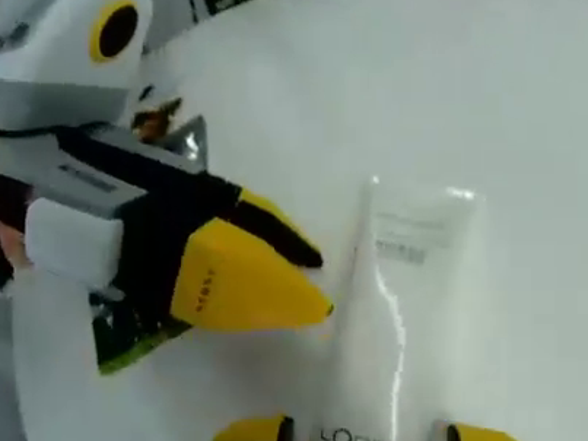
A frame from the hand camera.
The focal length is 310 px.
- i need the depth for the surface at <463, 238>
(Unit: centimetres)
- Approximately 13.2 centimetres.
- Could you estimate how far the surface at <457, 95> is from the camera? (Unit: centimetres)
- Approximately 18.0 centimetres.
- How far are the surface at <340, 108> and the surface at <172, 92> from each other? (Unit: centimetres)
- Approximately 18.4 centimetres.
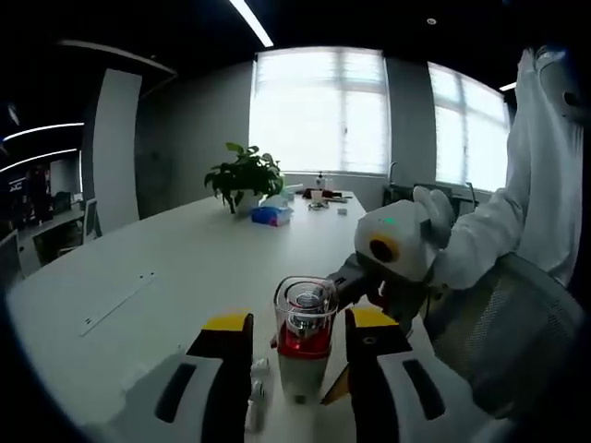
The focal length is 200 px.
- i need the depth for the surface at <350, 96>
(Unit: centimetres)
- Approximately 204.1 centimetres.
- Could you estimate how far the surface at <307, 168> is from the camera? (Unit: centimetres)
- Approximately 240.4 centimetres.
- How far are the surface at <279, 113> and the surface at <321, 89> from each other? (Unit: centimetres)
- Approximately 64.7 centimetres.
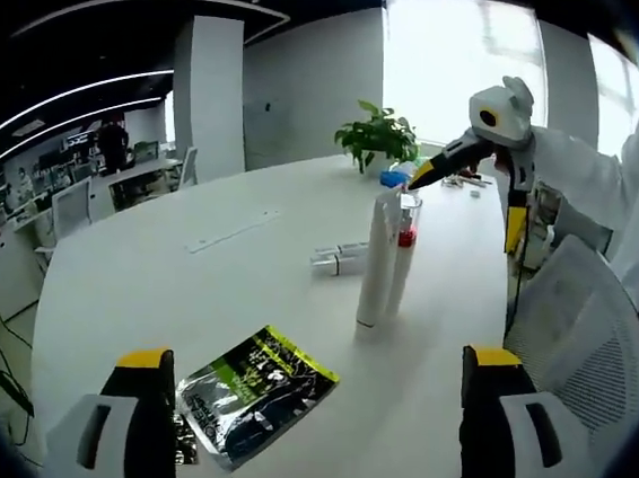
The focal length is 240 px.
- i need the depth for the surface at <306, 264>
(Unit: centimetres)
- Approximately 43.7 centimetres.
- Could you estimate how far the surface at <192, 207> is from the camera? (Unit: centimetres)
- Approximately 71.4 centimetres.
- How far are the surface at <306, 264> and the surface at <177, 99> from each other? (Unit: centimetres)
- Approximately 316.8 centimetres.
